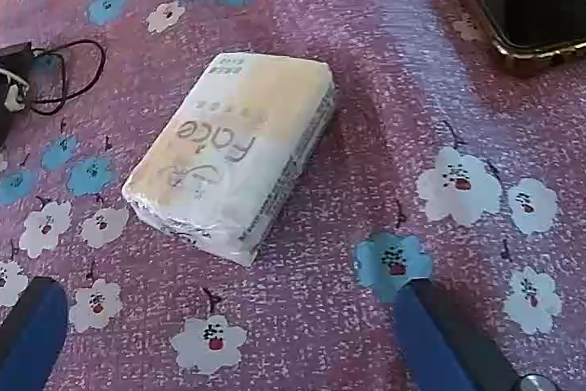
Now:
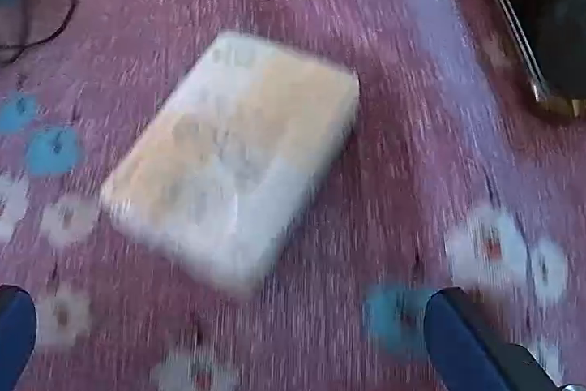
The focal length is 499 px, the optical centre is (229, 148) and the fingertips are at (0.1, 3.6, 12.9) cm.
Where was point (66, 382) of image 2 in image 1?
[99, 360]
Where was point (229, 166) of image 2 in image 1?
[221, 154]
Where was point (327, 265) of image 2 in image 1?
[321, 229]
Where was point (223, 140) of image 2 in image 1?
[216, 134]
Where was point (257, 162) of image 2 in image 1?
[243, 146]
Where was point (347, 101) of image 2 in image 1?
[321, 88]
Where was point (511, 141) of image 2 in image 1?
[483, 99]
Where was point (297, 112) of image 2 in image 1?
[276, 101]
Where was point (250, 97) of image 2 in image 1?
[237, 96]
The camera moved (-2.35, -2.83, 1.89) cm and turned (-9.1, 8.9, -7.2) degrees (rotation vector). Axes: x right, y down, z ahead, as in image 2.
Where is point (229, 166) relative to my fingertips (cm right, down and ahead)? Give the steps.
Match in image 1: (221, 154)
Lens distortion: small
Without the rotation = (221, 154) rotated by (9.1, -8.9, 7.2) degrees = (147, 68)
Disparity in y = 68 - 166 = -98 px
Pixels from centre = 68 - 148 = -80 px
Depth = (focal length * move down - pixels from centre * move ahead) / disparity = (499 * (-2.83) - (-80) * 1.89) / (-98) = (-1412.17 - (-151.2)) / (-98) = -1260.97 / (-98) = 12.9 cm
Right of the camera = (x - centre x) * depth / focal length = (229 - 229) * 12.9 / 499 = 0.0 cm
Down from the camera = (y - centre y) * depth / focal length = (166 - 148) * 12.9 / 499 = 0.5 cm
Offset = (right, down, depth) - fingertips = (0.0, 0.5, 12.9) - (0.1, 3.6, 12.9) = (-0.1, -3.1, 0.0) cm
Between the fingers? no
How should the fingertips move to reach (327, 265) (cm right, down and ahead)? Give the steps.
Match in image 1: (321, 229)
Lens distortion: small
Without the rotation = (321, 229) rotated by (9.1, -8.9, 7.2) degrees = (236, 154)
Disparity in y = 154 - 265 = -111 px
Pixels from centre = 154 - 148 = 6 px
Depth = (focal length * move down - pixels from centre * move ahead) / disparity = (499 * (-2.83) - 6 * 1.89) / (-111) = (-1412.17 - 11.34) / (-111) = -1423.51 / (-111) = 12.8 cm
Right of the camera = (x - centre x) * depth / focal length = (327 - 229) * 12.8 / 499 = 2.5 cm
Down from the camera = (y - centre y) * depth / focal length = (265 - 148) * 12.8 / 499 = 3.0 cm
Offset = (right, down, depth) - fingertips = (2.5, 3.0, 12.8) - (0.1, 3.6, 12.9) = (2.4, -0.6, -0.1) cm
Between the fingers? maybe
